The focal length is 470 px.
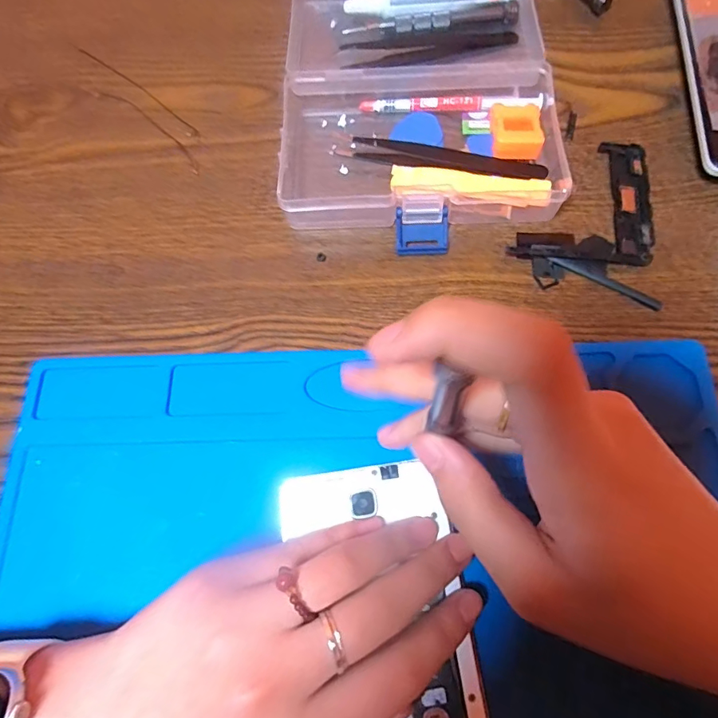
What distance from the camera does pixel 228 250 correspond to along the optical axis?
0.254m

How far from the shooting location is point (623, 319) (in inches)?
8.91

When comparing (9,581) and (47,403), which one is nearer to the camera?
(9,581)

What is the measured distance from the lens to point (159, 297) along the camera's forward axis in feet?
0.806

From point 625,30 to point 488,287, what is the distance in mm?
201

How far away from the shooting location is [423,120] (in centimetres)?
26.5

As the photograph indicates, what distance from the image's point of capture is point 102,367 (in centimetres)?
23.4

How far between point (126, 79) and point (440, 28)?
7.75 inches

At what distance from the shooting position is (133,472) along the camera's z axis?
0.222 metres

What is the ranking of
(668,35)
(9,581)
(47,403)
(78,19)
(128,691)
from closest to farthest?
(128,691) → (9,581) → (47,403) → (668,35) → (78,19)

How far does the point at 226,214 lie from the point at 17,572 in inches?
7.59

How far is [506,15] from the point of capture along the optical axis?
278mm

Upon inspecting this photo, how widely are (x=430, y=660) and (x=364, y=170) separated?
0.232 metres

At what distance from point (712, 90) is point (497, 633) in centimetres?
29.3

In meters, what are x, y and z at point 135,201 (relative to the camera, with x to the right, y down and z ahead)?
(-0.124, -0.088, 0.266)

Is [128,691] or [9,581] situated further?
[9,581]

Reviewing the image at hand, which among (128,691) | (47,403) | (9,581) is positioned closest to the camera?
(128,691)

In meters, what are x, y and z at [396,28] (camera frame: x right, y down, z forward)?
(0.023, -0.200, 0.279)

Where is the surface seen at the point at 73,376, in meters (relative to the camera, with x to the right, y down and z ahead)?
(-0.137, 0.008, 0.233)

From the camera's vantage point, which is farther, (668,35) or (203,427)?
(668,35)

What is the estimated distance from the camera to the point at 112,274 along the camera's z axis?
25.1 cm

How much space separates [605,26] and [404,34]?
0.128 metres

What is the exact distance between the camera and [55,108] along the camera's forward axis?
0.295m
